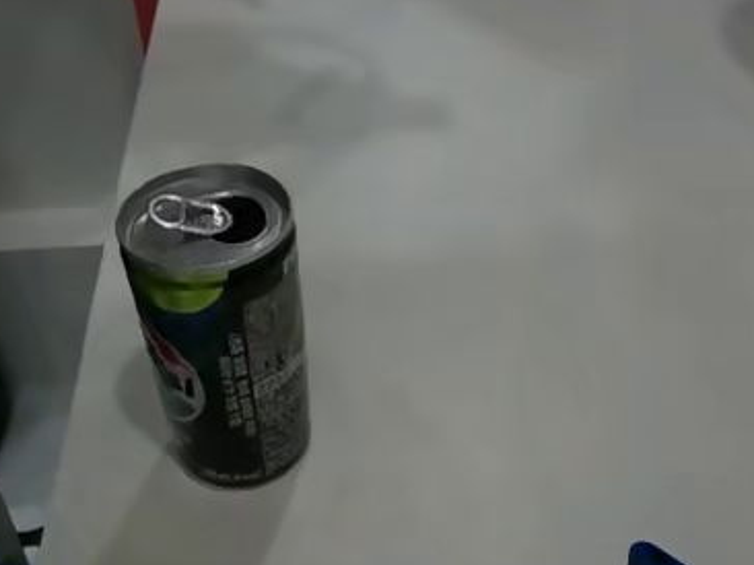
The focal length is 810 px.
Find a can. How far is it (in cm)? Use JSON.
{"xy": [217, 287], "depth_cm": 22.1}
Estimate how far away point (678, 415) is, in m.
0.310
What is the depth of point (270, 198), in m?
0.240
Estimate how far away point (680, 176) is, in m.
0.423
